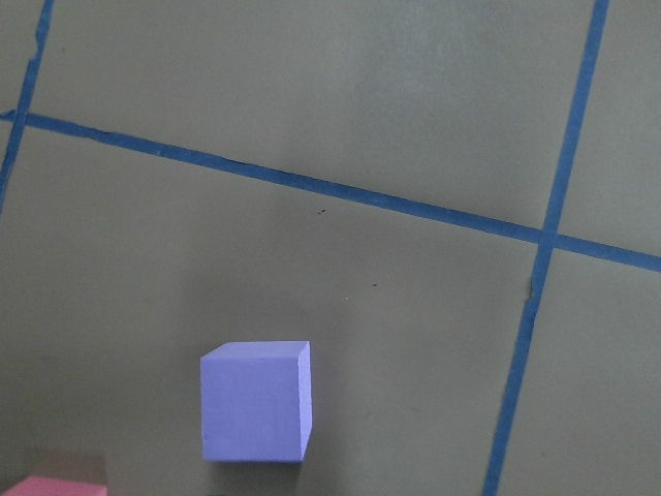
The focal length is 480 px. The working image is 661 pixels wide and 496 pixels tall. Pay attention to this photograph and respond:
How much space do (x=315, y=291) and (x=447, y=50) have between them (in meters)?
0.198

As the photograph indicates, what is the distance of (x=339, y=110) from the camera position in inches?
13.64

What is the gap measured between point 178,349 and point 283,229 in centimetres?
11.6

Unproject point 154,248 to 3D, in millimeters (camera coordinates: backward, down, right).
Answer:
(-352, 2, -131)

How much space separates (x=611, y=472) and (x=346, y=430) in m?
0.184

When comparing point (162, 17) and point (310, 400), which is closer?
point (310, 400)

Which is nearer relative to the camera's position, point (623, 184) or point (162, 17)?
point (623, 184)

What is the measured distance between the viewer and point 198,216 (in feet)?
1.149

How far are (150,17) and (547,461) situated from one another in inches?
16.94

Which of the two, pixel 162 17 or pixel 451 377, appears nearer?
pixel 451 377

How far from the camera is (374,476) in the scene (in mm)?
336

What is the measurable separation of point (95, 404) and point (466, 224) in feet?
0.982

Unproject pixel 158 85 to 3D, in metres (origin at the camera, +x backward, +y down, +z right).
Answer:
(-0.356, -0.120, -0.129)

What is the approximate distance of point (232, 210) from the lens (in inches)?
13.73

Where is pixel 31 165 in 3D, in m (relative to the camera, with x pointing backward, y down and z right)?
(-0.360, -0.061, -0.227)

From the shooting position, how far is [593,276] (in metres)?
0.331

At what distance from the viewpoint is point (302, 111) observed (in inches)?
13.71

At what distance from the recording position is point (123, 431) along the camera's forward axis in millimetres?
348

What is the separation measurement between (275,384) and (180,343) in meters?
0.102

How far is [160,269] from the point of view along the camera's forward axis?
35.1 centimetres

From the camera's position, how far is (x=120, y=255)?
0.353m
